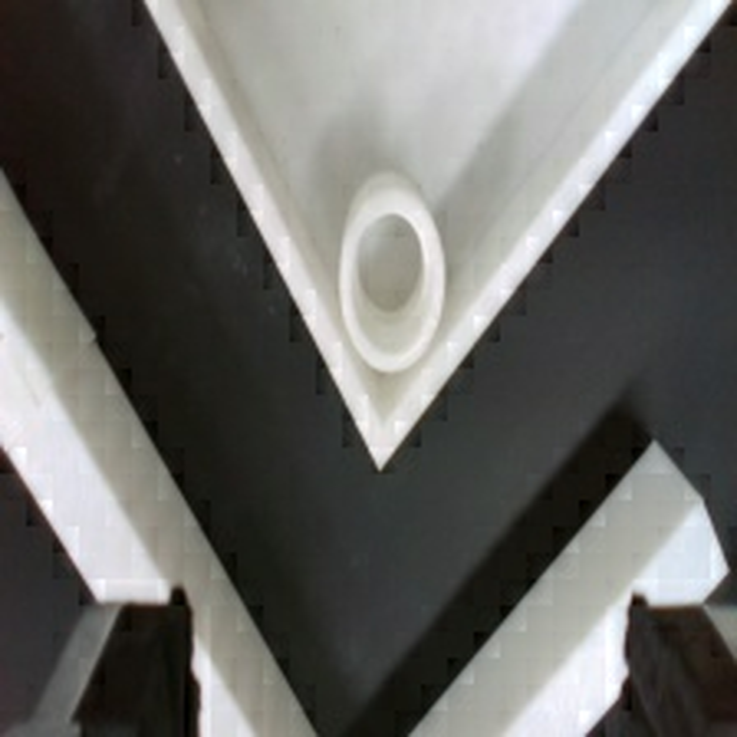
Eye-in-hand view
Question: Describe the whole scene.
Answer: A white, ring-shaped piece sits in the pointed corner of a white tray or box with raised edges. Around it is a dark surface, with long white bars running diagonally on the lower left and lower right. Dark gripper fingers show at the two bottom corners.

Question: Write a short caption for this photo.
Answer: White ring in a tray corner

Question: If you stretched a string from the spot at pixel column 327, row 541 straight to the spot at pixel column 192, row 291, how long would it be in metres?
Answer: 0.074 m.

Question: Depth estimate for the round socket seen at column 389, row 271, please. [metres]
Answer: 0.189 m.

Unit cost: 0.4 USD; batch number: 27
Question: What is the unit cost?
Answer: 0.4 USD

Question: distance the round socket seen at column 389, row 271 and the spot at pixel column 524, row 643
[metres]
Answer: 0.097 m.

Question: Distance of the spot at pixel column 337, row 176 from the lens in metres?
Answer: 0.182 m.

